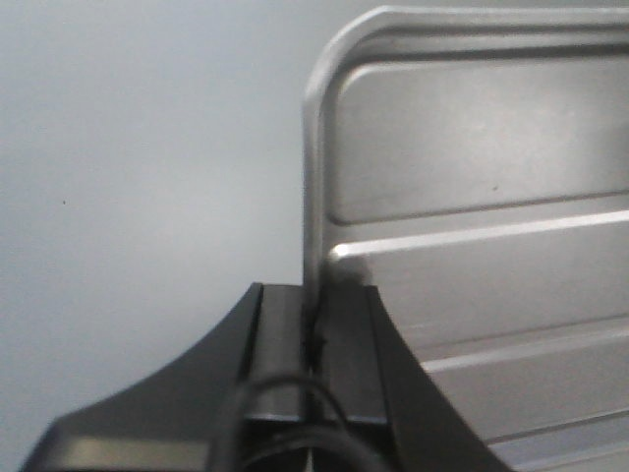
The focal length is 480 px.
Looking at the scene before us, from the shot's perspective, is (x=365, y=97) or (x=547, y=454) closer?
(x=365, y=97)

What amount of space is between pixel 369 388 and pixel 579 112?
0.10 meters

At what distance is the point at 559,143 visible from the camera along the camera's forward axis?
0.428ft

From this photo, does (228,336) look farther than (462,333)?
No

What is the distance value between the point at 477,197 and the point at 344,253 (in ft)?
0.13

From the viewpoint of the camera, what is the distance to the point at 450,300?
0.448 ft

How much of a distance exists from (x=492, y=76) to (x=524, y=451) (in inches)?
4.87

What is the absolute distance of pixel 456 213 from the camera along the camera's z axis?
0.13 meters

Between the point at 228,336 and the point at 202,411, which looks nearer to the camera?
the point at 202,411

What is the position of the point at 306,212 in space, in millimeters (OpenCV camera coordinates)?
(1, 0, 115)

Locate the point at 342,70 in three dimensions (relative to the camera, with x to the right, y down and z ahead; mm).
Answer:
(9, -33, 111)

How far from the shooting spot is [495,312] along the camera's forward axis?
0.14 meters

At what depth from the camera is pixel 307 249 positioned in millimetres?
114

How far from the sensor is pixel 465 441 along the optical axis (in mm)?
66

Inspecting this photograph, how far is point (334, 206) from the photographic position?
4.84 inches

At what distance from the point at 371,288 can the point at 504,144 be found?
5.3 centimetres

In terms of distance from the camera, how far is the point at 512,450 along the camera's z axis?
162 mm

